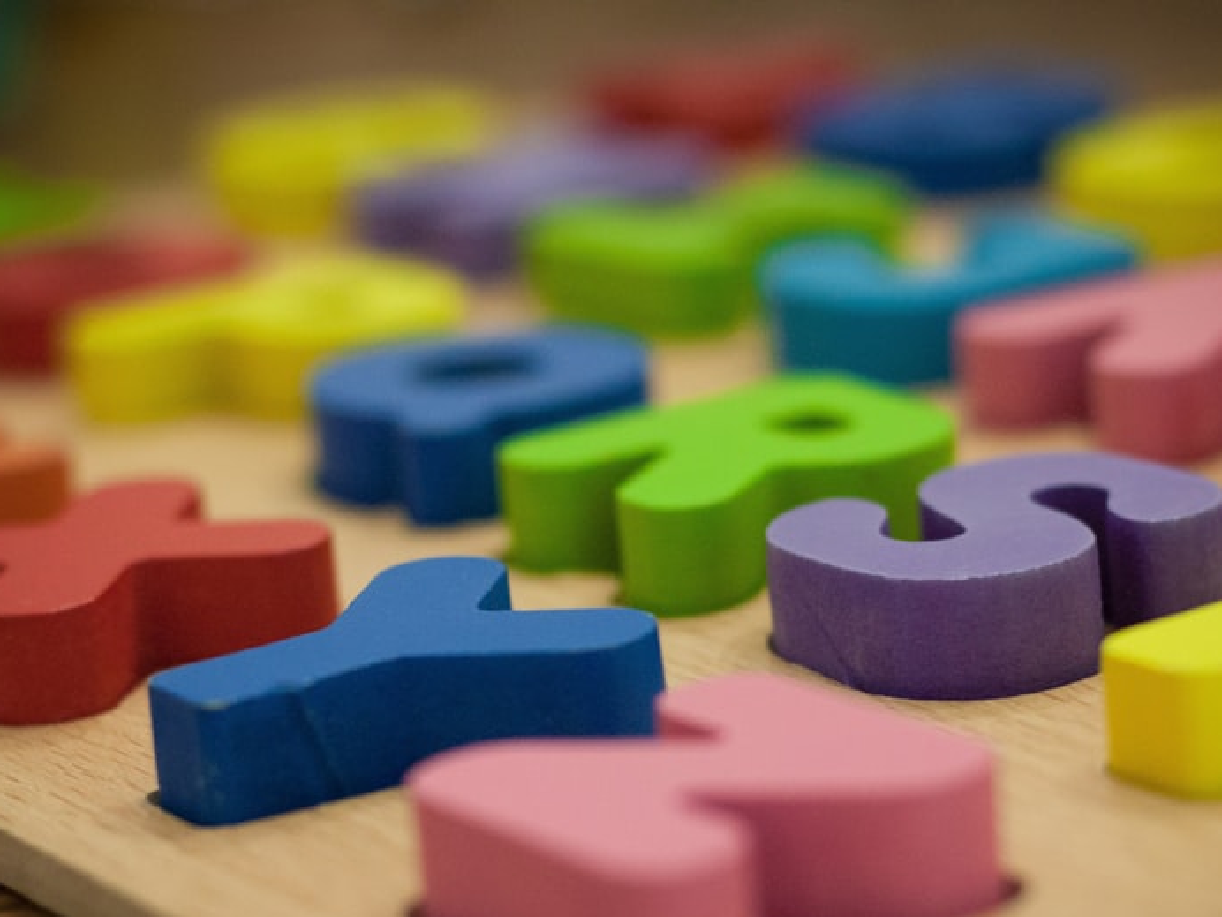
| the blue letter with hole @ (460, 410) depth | 12.6 inches |
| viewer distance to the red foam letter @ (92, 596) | 10.9 inches |
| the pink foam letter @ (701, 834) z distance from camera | 8.9 inches |
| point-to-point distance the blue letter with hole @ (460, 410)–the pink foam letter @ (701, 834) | 4.0 inches |
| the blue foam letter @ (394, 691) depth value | 10.0 inches |
